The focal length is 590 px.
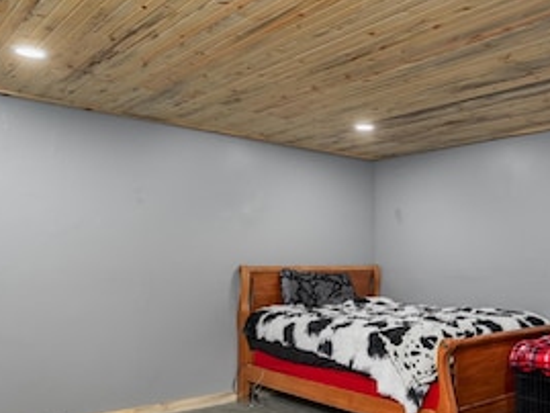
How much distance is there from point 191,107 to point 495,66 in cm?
221

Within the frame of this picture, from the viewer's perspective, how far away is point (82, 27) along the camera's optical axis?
121 inches

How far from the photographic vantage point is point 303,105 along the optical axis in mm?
4284

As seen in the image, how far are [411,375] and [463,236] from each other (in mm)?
2132

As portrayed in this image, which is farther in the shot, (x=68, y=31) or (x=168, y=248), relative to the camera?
(x=168, y=248)

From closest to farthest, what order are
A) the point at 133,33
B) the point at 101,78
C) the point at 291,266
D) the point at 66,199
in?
the point at 133,33
the point at 101,78
the point at 66,199
the point at 291,266

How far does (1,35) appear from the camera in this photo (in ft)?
10.7

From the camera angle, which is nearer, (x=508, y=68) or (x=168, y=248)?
(x=508, y=68)

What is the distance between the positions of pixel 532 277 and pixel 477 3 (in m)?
2.85

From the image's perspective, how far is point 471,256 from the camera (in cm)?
515

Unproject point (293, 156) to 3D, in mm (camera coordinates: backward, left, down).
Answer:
(-5781, -210, -464)

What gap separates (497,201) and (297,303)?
1984 mm

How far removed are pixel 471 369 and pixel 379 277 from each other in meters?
2.63

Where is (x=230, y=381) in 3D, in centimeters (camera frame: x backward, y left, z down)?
(-516, 37, 153)

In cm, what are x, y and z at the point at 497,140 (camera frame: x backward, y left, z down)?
(-499, -195, -57)

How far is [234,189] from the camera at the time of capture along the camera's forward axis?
5.38 m

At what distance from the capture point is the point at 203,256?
515cm

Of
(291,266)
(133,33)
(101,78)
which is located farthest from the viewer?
(291,266)

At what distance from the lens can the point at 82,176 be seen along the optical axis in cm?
469

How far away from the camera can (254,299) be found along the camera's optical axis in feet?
17.4

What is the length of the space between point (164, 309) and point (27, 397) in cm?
113

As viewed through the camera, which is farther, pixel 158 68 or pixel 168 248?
pixel 168 248

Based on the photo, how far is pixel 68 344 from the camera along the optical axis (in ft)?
14.6
